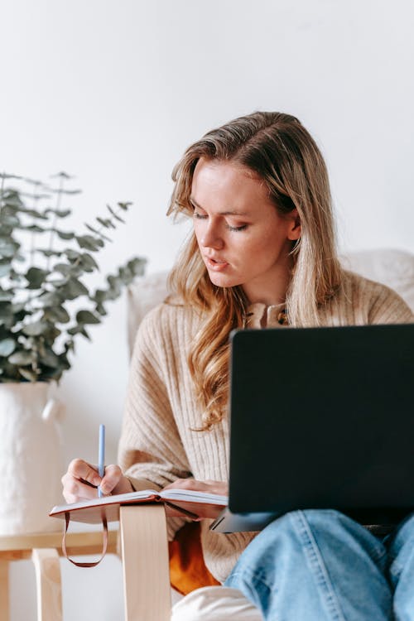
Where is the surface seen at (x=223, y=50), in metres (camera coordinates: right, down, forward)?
(0.04, -0.62, 1.94)

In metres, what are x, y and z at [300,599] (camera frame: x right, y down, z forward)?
(0.11, 0.34, 0.96)

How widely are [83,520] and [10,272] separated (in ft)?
1.68

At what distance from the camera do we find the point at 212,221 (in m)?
1.38

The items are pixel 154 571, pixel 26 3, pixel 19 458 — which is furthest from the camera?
pixel 26 3

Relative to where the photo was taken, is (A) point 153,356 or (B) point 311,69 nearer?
(A) point 153,356

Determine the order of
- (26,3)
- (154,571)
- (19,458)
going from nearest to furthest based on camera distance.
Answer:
(154,571) → (19,458) → (26,3)

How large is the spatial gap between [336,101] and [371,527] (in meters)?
1.10

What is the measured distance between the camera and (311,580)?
37.9 inches

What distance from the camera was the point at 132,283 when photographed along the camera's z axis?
1.77 m

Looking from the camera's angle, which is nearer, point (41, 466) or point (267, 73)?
point (41, 466)

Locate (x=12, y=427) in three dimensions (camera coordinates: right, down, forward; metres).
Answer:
(-0.36, 0.21, 1.50)

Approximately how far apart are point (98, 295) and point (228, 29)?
2.47 feet

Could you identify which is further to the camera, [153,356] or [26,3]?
[26,3]

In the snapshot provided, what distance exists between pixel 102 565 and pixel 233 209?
3.24ft

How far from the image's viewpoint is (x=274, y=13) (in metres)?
1.94

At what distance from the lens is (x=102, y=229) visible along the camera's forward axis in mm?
1919

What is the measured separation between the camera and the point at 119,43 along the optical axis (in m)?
1.89

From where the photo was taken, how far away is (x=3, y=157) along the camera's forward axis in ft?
6.07

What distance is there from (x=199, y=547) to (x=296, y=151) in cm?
73

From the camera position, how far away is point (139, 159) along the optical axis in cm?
191

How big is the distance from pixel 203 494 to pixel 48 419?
514 mm

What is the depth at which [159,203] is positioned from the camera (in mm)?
1921
